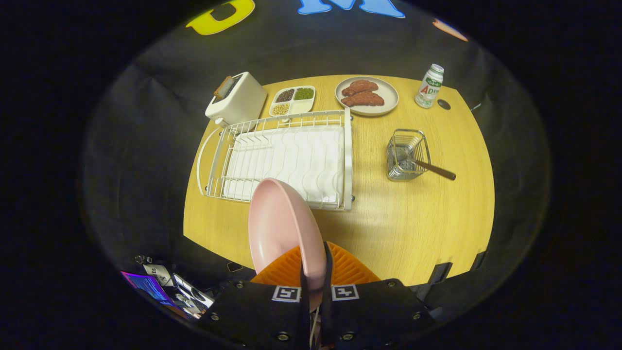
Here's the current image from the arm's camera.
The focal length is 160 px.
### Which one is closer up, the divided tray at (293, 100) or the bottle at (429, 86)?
the bottle

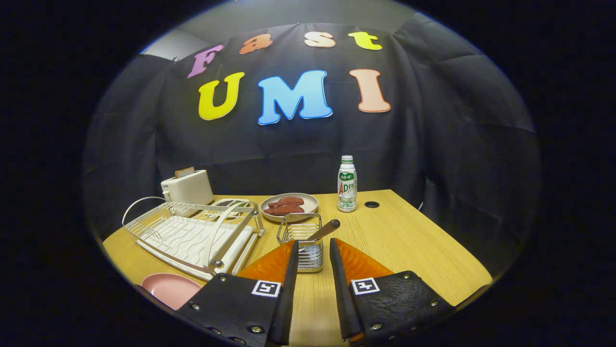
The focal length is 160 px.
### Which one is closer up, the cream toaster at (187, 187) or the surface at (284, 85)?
the cream toaster at (187, 187)

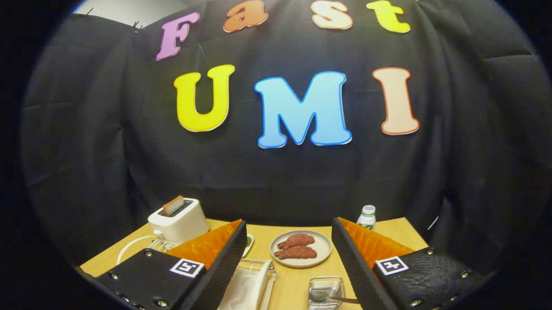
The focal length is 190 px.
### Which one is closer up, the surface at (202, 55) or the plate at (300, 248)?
the plate at (300, 248)

